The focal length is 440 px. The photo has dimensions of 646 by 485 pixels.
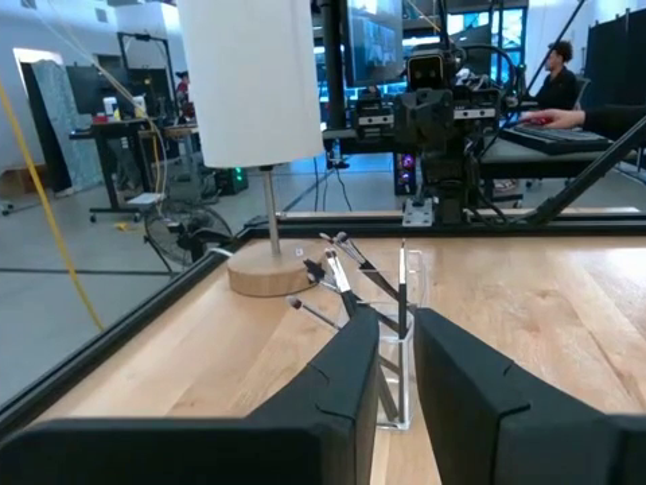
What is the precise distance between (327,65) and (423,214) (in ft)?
1.905

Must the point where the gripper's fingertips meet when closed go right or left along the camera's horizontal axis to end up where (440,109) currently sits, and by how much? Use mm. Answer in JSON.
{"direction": "right", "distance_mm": 123}

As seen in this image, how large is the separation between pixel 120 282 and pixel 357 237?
2582 millimetres

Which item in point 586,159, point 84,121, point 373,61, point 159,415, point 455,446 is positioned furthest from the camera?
point 84,121

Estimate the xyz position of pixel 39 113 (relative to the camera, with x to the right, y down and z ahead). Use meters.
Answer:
(-3.188, -1.452, 5.104)

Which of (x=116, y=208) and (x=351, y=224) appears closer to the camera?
(x=351, y=224)

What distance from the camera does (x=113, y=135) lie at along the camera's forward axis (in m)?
3.901

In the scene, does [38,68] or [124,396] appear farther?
[38,68]

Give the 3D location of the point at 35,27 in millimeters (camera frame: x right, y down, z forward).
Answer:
(-3136, -2352, 4962)

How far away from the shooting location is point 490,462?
59 millimetres

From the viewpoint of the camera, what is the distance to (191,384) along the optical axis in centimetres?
40.9

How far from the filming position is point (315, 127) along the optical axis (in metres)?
0.545

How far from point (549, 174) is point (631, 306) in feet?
2.136

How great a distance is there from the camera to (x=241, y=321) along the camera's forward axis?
51.4 centimetres

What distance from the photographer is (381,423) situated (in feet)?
1.093

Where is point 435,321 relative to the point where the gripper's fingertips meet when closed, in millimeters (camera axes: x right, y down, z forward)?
(8, -3, -15)

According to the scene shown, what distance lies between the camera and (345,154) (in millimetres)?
1227

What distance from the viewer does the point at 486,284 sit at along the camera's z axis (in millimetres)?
541

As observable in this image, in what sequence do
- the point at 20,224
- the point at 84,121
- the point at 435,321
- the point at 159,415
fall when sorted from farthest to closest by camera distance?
the point at 20,224, the point at 84,121, the point at 159,415, the point at 435,321

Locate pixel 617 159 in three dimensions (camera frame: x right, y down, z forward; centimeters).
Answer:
(45.5, -12.8, 64.4)

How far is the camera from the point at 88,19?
4.980m

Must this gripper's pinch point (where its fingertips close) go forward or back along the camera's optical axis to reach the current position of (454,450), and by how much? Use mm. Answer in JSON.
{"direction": "back", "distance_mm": 35}

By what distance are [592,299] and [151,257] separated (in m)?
3.264

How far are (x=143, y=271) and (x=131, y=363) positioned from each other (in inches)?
111.03

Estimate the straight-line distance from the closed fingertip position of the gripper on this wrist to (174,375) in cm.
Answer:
37.1

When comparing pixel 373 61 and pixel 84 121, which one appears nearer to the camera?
pixel 373 61

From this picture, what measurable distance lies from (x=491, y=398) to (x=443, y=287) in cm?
50.7
